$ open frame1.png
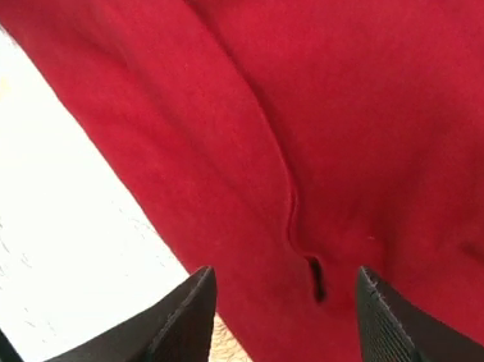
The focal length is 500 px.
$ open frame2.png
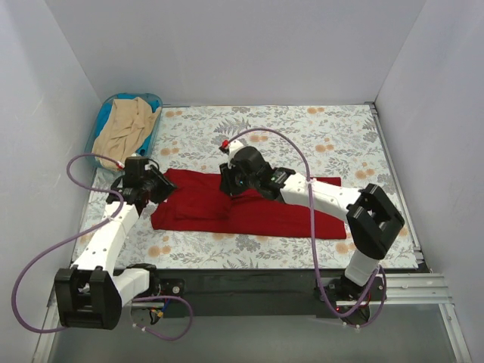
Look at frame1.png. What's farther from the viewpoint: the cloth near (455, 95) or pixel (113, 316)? Pixel (113, 316) is the more distant one.
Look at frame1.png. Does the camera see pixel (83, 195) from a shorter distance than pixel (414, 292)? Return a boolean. False
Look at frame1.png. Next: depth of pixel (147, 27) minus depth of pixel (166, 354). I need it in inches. Pixel (147, 27) is 5.7in farther back.
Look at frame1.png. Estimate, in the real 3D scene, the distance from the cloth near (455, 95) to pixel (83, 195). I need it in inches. Around 7.3in.
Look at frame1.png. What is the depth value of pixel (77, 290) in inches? 10.6in or so.
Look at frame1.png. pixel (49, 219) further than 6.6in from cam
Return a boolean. True
